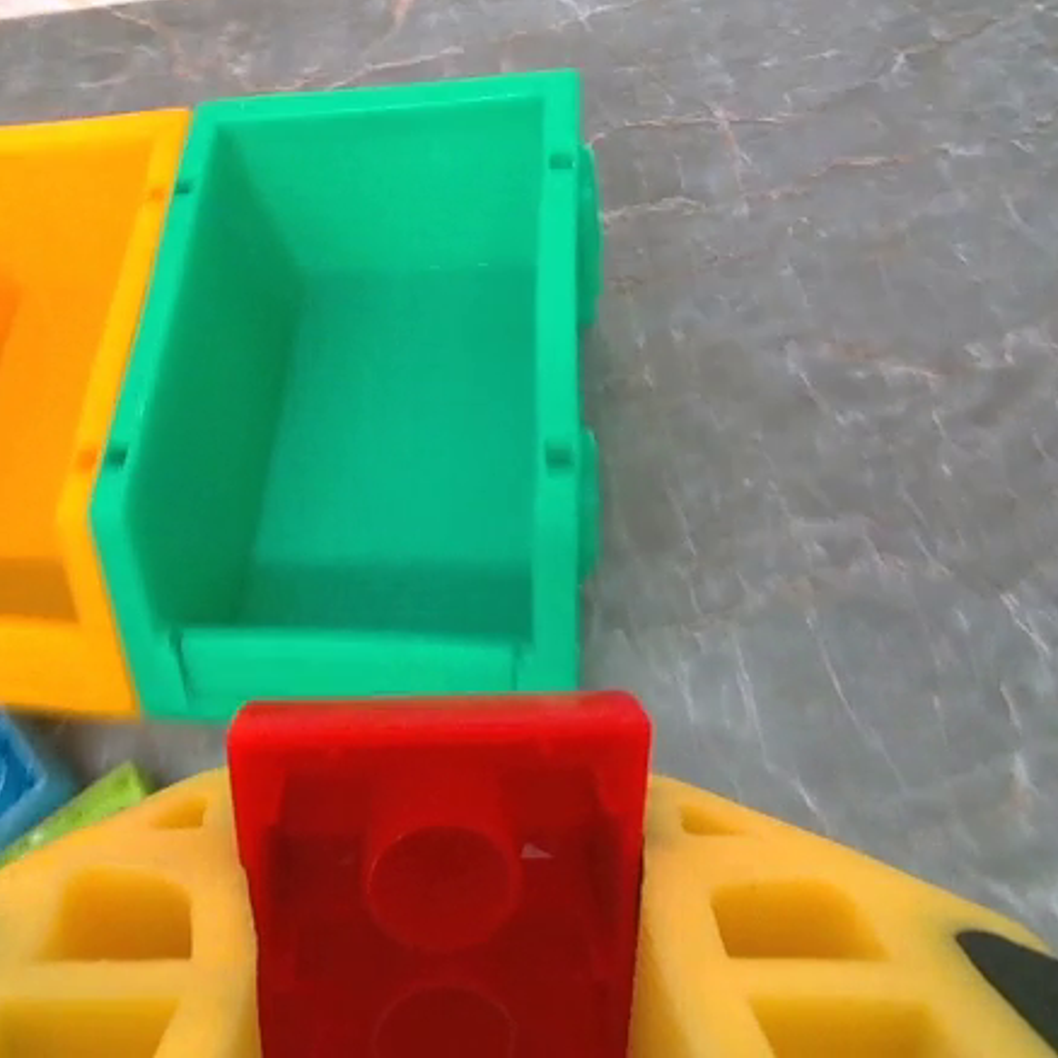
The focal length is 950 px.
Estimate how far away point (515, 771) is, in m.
0.067
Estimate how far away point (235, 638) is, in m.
0.248
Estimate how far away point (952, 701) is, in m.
0.252
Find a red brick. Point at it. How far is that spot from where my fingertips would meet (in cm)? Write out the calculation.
Where the fingertips would meet: pixel (463, 825), depth ≈ 9.3 cm
Red brick: pixel (438, 853), depth ≈ 6.7 cm
Ahead = object depth - fingertip depth = 6.7 - 9.3 = -2.6 cm
Right of the fingertips ≈ -0.2 cm
Down from the fingertips ≈ -0.8 cm
Total distance = sqrt(ahead^2 + right^2 + down^2) = sqrt((-2.6)^2 + (-0.2)^2 + (-0.8)^2) = 2.7 cm
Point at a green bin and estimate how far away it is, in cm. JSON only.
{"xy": [353, 677], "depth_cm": 24.4}
